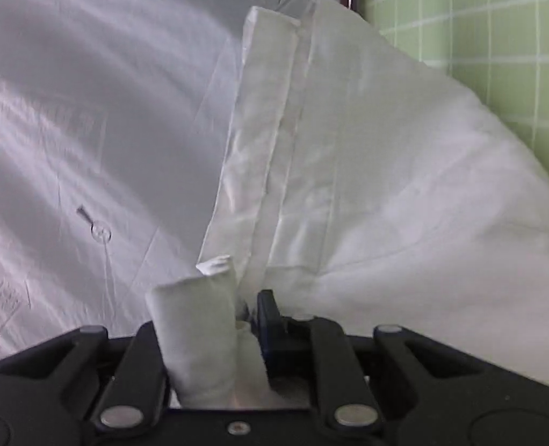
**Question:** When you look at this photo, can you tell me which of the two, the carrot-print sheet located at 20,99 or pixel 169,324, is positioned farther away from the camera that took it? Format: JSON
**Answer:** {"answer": "carrot-print sheet located at 20,99"}

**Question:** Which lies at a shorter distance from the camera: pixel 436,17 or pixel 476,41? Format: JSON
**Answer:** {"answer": "pixel 476,41"}

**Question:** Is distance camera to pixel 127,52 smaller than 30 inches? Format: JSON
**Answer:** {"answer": true}

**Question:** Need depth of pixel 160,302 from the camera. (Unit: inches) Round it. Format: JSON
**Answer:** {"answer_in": 3}

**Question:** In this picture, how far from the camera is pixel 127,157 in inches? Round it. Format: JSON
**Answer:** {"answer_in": 16}

